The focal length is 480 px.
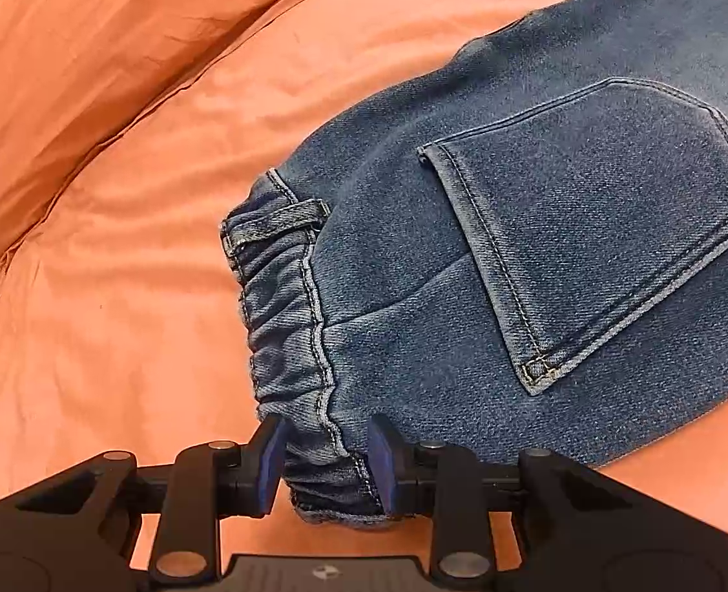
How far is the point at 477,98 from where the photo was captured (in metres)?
0.23

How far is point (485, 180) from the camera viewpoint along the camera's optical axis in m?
0.19

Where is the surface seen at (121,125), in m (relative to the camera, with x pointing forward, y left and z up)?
(0.511, 0.296, 0.216)

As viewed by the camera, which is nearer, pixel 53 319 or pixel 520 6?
pixel 520 6

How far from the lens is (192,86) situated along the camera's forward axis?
48.6 centimetres

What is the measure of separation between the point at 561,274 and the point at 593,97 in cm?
9.7

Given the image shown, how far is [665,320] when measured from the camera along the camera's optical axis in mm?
139

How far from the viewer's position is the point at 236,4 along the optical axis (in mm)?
462

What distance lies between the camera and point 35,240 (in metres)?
0.50

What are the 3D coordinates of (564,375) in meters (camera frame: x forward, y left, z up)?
(0.145, -0.066, -0.025)

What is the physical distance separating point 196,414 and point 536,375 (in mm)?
192

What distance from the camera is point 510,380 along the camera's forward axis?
0.493 feet

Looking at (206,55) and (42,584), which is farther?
(206,55)

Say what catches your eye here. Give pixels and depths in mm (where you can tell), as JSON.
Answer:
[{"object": "elastic waistband", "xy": [291, 330]}, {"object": "blue denim pants", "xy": [613, 214], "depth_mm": 160}]

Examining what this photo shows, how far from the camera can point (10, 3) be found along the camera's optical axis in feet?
1.36

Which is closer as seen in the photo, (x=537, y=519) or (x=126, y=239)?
(x=537, y=519)

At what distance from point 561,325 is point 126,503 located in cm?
13.8

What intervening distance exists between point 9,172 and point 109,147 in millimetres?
144
